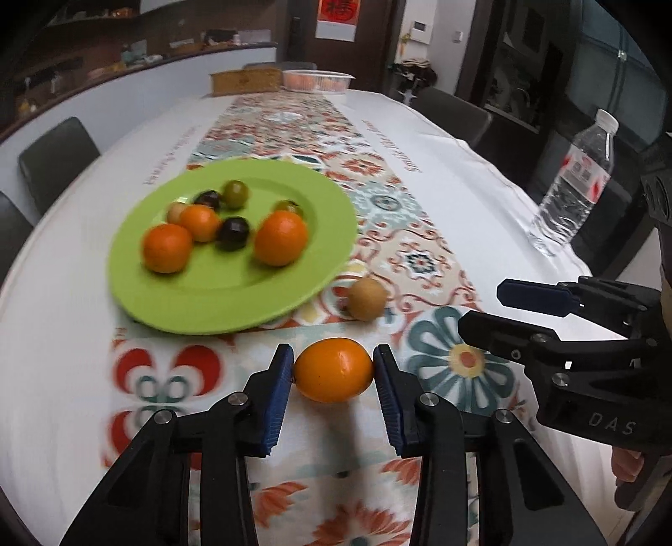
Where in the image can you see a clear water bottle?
[578,191]

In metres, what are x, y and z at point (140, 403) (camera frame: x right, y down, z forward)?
(-0.117, 0.072, 0.112)

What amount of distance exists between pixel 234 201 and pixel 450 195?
0.269 meters

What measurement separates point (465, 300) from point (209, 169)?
290mm

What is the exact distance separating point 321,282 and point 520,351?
119 millimetres

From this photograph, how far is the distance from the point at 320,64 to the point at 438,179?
217.0cm

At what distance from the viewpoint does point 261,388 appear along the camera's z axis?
89 millimetres

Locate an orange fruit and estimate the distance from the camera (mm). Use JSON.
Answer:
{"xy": [332, 369], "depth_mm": 108}

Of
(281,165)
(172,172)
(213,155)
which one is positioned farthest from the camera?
(213,155)

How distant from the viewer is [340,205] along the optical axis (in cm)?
21.8

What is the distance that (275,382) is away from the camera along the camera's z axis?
0.093 metres

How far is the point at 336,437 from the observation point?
0.397 ft

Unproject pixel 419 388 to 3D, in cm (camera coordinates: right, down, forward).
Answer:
(3.3, 4.0, 9.0)

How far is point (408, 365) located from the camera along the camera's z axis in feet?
0.498

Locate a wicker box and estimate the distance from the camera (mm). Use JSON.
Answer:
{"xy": [245, 80], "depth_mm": 659}

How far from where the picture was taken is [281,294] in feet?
0.507

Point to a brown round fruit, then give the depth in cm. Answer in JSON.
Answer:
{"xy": [367, 300], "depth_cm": 15.6}

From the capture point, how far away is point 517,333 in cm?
9.7

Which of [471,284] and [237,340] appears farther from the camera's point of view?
[471,284]

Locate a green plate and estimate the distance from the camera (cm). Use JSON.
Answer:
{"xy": [176, 301], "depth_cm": 14.5}

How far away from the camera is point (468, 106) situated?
51.8 cm

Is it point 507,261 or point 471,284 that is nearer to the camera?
point 471,284
